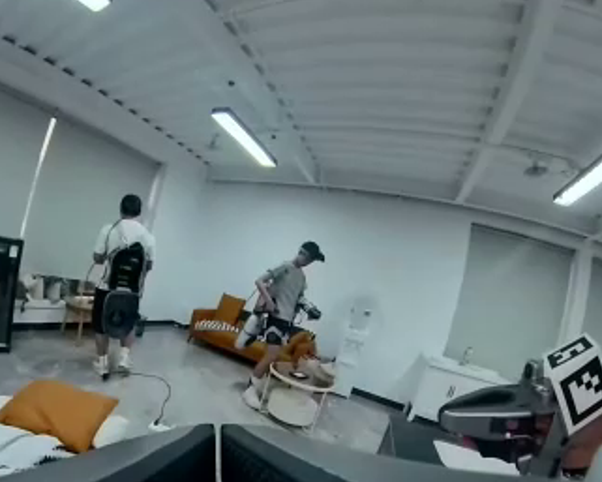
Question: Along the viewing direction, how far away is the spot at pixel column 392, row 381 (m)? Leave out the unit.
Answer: 3.480

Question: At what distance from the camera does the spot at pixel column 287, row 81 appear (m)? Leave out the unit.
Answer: 2.449

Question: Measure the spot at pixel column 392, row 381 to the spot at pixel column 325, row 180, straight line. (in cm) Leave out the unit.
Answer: 288.8

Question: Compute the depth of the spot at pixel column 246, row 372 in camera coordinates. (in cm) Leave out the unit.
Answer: 320.7

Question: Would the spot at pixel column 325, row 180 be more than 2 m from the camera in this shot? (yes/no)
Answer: Yes

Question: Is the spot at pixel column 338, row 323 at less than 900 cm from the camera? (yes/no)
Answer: Yes

